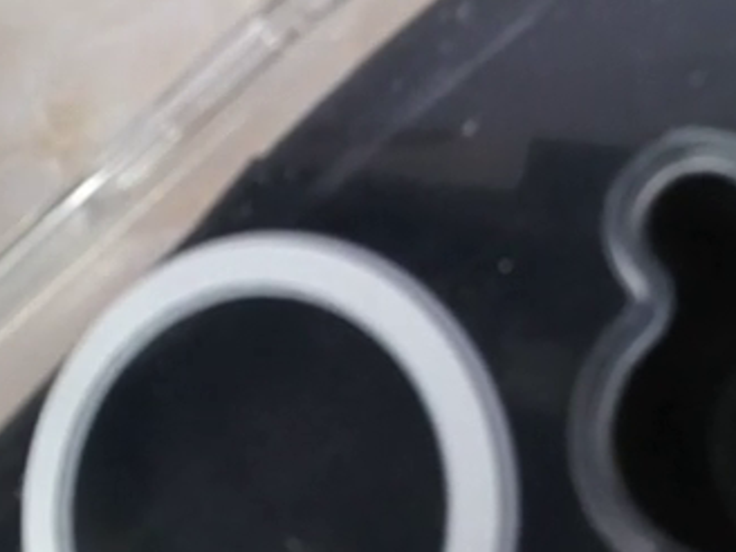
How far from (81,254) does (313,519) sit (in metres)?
0.06

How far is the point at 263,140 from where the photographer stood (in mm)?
137

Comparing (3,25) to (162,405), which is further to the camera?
(3,25)

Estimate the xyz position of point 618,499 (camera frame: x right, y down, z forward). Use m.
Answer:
(0.022, 0.020, 0.098)

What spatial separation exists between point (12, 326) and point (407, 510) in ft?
0.24

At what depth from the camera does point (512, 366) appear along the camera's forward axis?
105 mm

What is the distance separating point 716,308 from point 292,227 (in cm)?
4.5

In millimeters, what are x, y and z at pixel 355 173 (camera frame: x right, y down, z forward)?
(-1, -11, 119)

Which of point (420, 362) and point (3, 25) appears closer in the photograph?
point (420, 362)

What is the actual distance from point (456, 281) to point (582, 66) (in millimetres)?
25

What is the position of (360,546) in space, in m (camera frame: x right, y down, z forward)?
(-0.001, 0.025, 0.105)

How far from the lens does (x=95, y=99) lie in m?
0.16

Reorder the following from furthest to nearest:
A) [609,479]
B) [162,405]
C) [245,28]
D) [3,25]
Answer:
[3,25]
[245,28]
[162,405]
[609,479]

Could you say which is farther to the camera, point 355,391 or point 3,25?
point 3,25

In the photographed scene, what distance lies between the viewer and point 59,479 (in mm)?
122

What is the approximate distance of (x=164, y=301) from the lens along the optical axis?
0.12 m

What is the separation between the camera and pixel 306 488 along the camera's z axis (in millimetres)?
110

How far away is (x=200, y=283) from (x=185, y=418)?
0.01 m

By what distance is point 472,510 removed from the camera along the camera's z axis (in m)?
0.10

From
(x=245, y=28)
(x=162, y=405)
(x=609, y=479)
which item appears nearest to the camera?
(x=609, y=479)

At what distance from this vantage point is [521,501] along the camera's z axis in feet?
0.33

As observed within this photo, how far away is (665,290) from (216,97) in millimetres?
68

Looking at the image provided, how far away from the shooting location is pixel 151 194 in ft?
0.48
